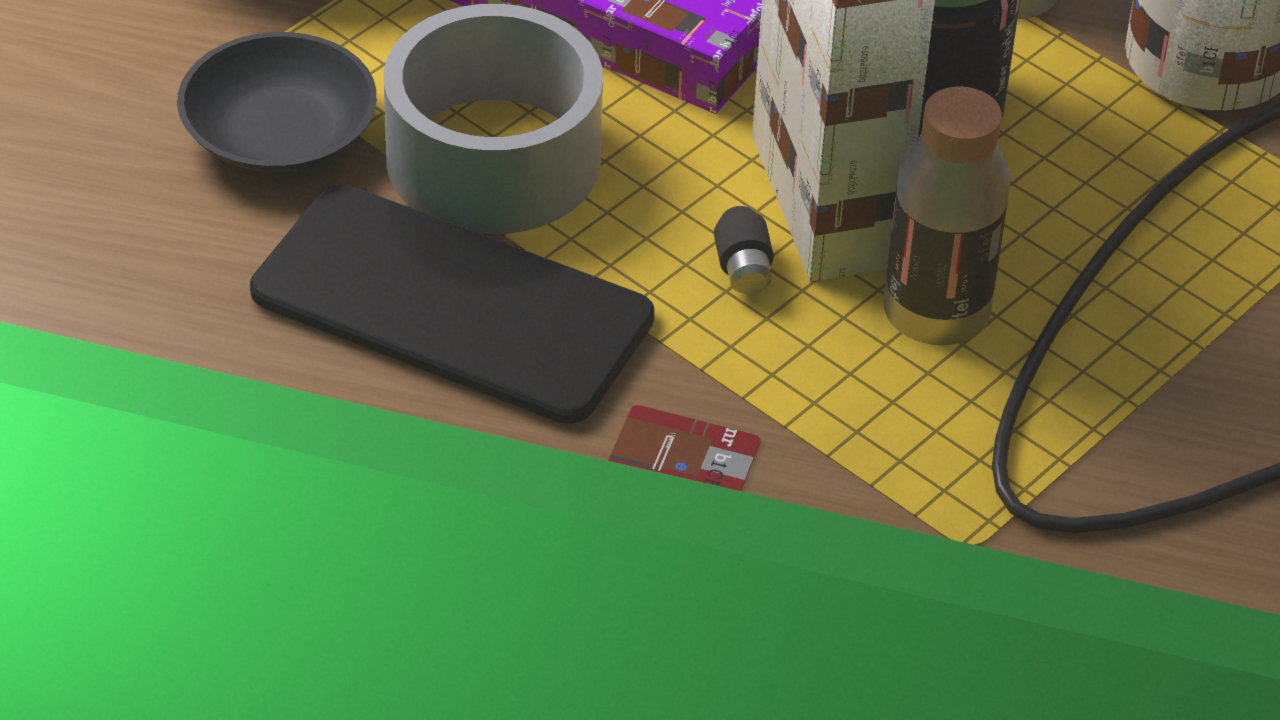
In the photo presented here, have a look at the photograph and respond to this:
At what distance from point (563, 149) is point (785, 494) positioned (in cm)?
18.1

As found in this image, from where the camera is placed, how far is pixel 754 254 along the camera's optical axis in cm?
137.8

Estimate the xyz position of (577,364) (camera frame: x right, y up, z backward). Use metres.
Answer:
(-0.025, -0.002, -1.348)

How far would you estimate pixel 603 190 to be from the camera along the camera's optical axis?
143.0 cm

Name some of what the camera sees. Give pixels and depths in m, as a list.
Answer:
- bowl (277,101): 1.456 m

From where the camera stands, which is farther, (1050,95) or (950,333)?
(1050,95)

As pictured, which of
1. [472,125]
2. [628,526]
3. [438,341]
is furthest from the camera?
[472,125]

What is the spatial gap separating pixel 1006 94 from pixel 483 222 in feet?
0.78

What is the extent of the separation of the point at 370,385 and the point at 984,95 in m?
0.27

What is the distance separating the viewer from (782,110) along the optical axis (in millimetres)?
1394

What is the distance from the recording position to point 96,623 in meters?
0.92

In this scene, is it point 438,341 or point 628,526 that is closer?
point 628,526

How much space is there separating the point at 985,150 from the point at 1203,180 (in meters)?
0.17

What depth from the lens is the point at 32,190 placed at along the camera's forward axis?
1.42 m

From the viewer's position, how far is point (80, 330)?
4.480ft

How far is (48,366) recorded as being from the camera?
0.86 meters

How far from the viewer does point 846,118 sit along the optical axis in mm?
1331

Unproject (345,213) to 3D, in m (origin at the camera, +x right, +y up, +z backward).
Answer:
(-0.123, 0.061, -1.404)
